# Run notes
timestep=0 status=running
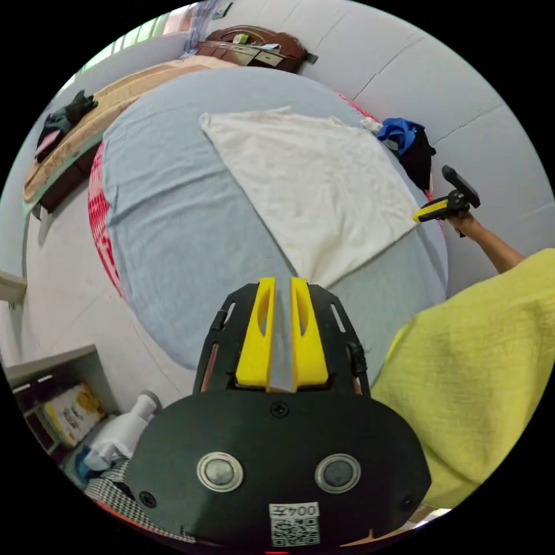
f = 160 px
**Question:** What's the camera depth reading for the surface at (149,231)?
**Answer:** Depth: 178 millimeters.

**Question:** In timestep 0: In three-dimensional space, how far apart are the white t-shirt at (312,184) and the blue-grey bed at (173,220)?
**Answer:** About 249 millimeters.

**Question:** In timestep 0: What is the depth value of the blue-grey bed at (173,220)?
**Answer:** Around 193 millimeters.

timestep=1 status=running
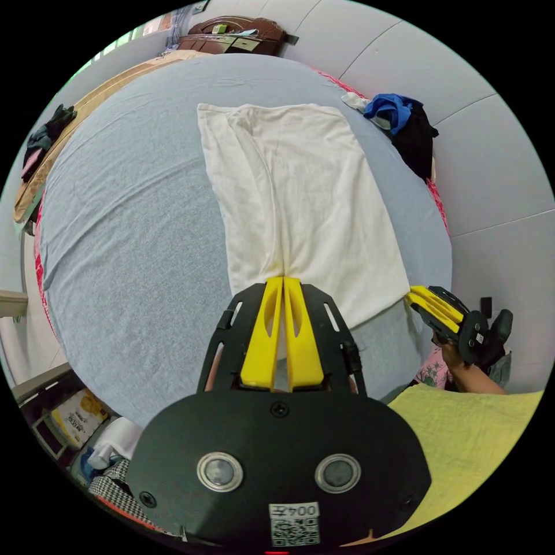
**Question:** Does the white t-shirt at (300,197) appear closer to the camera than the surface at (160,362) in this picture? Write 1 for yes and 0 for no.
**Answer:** 0

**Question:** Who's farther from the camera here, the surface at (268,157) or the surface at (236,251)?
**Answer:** The surface at (268,157) is deeper.

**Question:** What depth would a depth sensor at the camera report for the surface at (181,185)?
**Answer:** Depth: 181 millimeters.

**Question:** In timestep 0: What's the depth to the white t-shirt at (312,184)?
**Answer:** The white t-shirt at (312,184) sits about 274 millimeters away.

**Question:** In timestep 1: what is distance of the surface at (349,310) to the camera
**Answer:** I'd estimate 228 millimeters.

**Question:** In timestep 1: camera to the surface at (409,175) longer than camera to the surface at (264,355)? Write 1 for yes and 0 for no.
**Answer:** 1

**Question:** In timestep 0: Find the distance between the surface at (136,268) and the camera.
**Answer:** About 166 millimeters.

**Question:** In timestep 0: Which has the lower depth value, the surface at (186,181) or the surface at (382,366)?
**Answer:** The surface at (186,181) sits closer.

